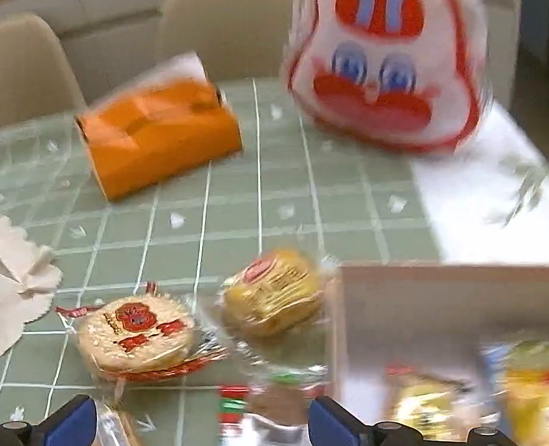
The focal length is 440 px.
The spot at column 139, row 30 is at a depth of 45.9 in.
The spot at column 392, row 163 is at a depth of 17.1 in.
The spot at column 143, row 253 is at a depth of 14.6 in.
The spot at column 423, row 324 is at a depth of 10.5 in.
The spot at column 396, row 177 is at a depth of 16.5 in.
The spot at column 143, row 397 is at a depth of 10.5 in.
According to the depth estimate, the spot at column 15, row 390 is 10.7 in from the camera.
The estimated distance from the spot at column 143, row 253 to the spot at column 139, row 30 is 40.5 in.
